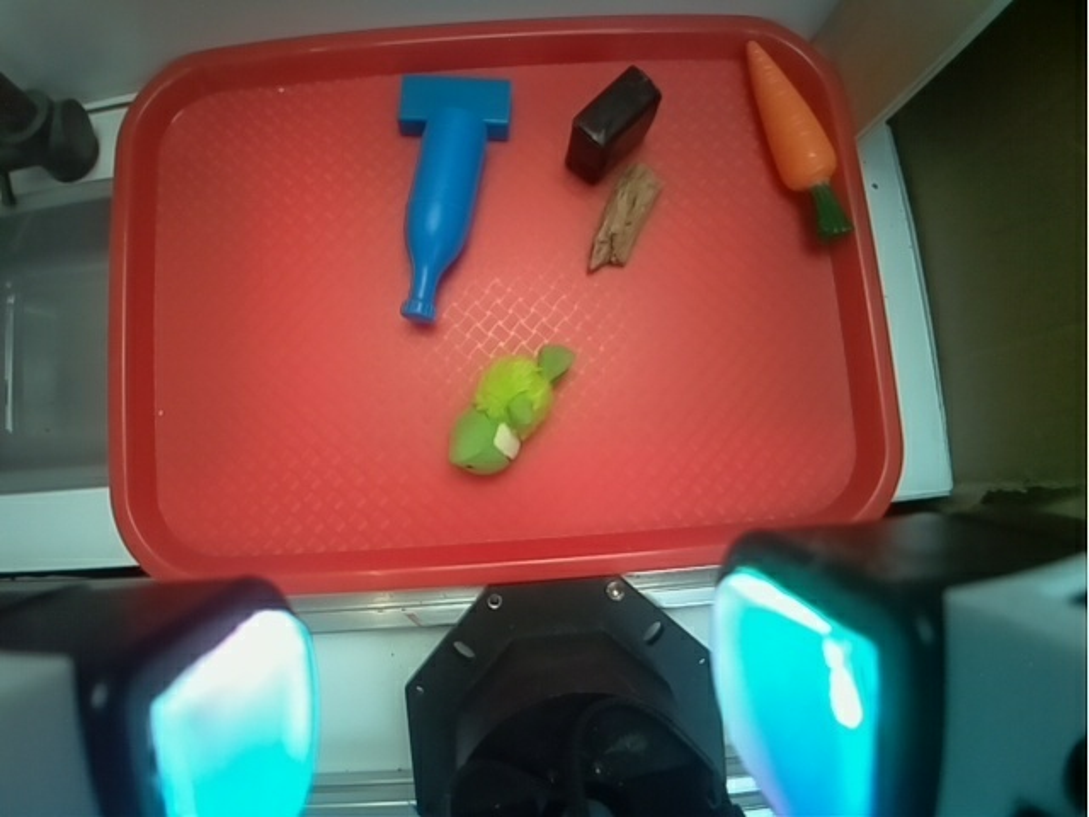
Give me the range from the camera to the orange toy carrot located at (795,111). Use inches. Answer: Approximately 11.4 in
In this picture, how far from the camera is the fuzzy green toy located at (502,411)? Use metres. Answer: Approximately 0.262 m
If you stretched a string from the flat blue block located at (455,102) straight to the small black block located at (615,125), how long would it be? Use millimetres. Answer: Approximately 89 mm
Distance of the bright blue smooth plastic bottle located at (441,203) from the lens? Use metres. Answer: Approximately 0.279 m
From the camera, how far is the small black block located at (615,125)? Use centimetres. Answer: Approximately 26.5 cm
